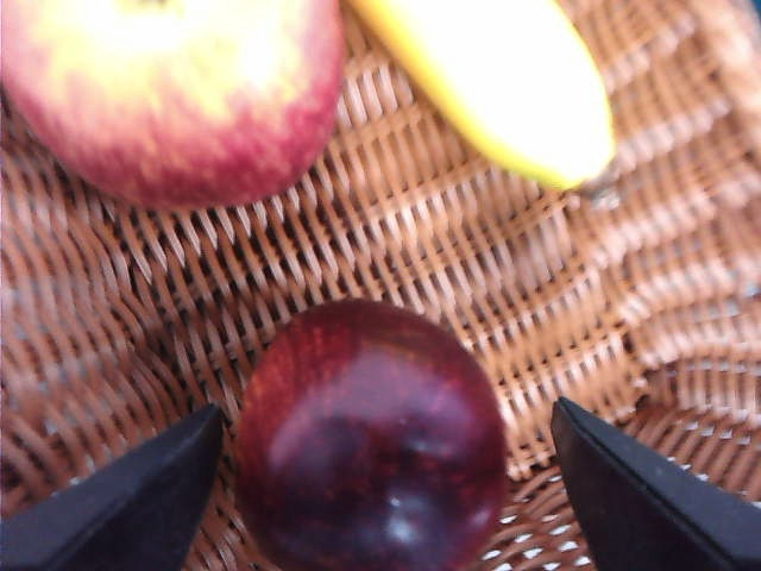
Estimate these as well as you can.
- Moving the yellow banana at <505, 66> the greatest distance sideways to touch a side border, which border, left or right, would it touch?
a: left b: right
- a
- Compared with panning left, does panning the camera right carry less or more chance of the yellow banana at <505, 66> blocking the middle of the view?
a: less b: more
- b
